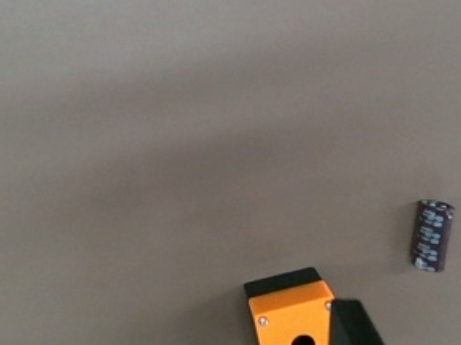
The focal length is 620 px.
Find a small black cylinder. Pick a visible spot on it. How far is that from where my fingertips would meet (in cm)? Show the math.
Where the fingertips would meet: pixel (155, 314), depth ≈ 16.4 cm
Small black cylinder: pixel (433, 236), depth ≈ 56.6 cm
Ahead = object depth − fingertip depth = 56.6 − 16.4 = 40.2 cm
Right of the fingertips ≈ 23.1 cm
Down from the fingertips ≈ 7.5 cm
Distance = √(ahead² + right² + down²) = √(40.2² + 23.1² + 7.5²) = 47.0 cm
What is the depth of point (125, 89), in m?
0.547
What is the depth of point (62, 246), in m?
0.561
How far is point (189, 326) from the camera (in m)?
0.582
